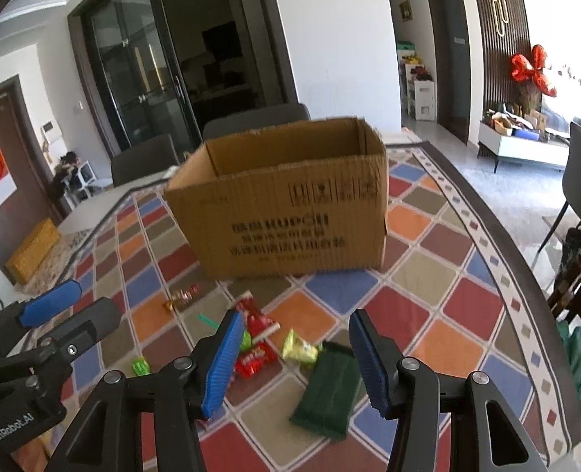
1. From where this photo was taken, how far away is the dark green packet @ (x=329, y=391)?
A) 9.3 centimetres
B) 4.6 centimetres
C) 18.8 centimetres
C) 18.8 centimetres
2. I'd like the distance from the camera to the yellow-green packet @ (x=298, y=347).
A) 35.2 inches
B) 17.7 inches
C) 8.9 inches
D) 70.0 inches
C) 8.9 inches
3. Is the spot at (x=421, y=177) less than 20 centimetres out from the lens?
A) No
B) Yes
A) No
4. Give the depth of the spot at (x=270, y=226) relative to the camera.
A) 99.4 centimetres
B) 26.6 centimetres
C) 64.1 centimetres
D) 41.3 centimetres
B) 26.6 centimetres
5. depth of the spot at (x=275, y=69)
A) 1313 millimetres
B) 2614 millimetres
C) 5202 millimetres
A) 1313 millimetres
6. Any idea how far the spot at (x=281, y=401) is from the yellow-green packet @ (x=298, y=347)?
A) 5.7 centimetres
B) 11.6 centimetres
A) 5.7 centimetres
